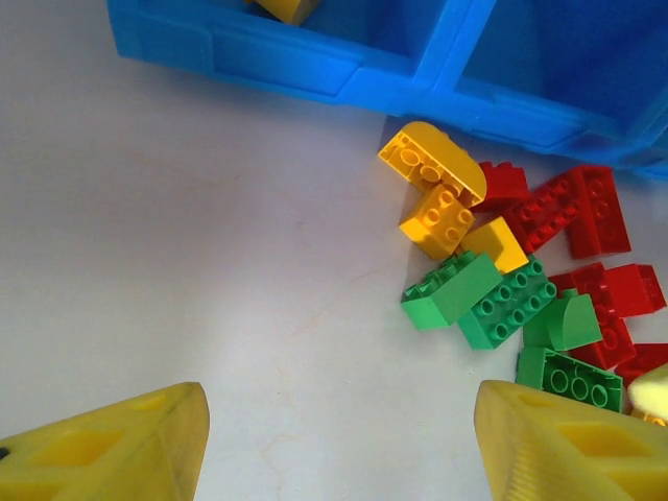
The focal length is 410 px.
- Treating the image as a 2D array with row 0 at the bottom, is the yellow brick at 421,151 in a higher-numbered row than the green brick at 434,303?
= yes
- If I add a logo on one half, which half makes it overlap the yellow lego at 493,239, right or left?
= right
